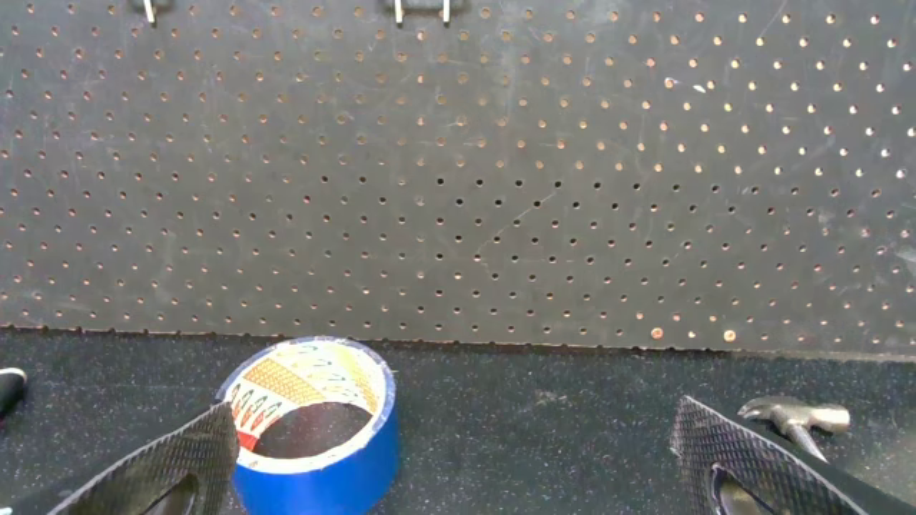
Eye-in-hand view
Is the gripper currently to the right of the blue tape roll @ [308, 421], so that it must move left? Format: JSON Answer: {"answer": true}
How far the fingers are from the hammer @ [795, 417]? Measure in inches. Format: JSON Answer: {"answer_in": 10.0}
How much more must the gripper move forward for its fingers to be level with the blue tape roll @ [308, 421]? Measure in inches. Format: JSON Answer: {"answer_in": 5.0}
